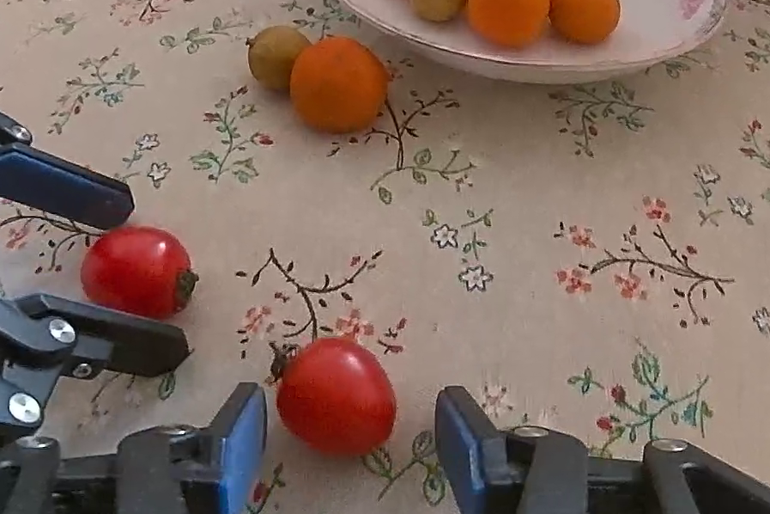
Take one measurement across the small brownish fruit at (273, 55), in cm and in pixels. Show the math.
Physical span ≈ 2.5 cm
Edge pixels: (260, 84), (287, 26)
Apparent span = sqrt((287 - 260)^2 + (84 - 26)^2) = 64 px
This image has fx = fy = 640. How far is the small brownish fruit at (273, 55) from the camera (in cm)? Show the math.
Depth = focal length * physical span / apparent span = 640 * 2.5 / 64 = 25.0 cm
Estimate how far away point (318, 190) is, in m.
0.221
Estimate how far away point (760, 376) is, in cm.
16.1
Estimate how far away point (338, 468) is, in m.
0.163
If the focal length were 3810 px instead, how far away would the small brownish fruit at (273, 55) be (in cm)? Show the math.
Depth = focal length * physical span / apparent span = 3810 * 2.5 / 64 = 148.8 cm
